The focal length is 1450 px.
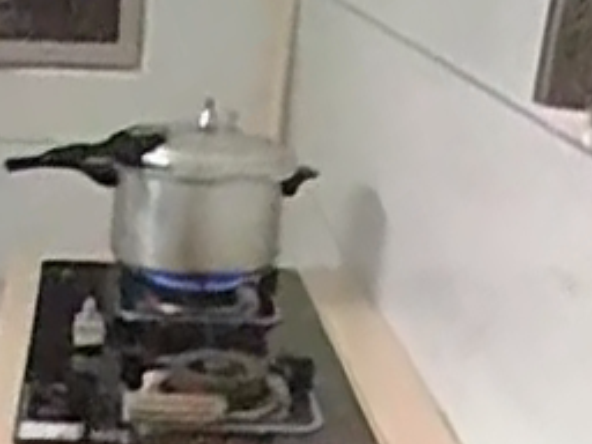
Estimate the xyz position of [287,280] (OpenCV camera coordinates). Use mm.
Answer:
(-12, 85, 2096)

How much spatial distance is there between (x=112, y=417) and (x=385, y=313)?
503 millimetres

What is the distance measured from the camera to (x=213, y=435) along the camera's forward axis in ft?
5.262

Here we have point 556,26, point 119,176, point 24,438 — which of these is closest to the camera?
point 556,26

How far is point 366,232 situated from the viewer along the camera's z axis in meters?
2.165

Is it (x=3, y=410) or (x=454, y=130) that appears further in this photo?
(x=454, y=130)

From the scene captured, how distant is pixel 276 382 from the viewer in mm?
1720

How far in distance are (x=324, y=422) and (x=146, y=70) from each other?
144.9cm

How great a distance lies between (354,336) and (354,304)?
0.101m

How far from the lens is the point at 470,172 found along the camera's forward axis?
6.441 feet

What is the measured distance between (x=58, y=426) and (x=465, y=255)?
604 millimetres

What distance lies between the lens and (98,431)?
1580mm

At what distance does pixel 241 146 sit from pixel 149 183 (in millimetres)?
165

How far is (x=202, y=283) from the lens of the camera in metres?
2.032

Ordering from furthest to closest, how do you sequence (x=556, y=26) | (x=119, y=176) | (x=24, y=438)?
(x=119, y=176) > (x=24, y=438) > (x=556, y=26)

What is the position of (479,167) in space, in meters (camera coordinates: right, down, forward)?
(0.243, -0.072, 1.937)

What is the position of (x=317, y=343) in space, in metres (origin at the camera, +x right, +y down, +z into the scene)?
(0.026, 0.146, 1.757)

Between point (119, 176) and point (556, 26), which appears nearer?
point (556, 26)

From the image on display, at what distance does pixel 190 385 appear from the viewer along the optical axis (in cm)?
164.4

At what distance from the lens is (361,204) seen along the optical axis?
219.0 cm

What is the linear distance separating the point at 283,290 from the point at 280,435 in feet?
1.538

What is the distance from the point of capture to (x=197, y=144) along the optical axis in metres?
1.928

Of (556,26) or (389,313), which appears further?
(389,313)
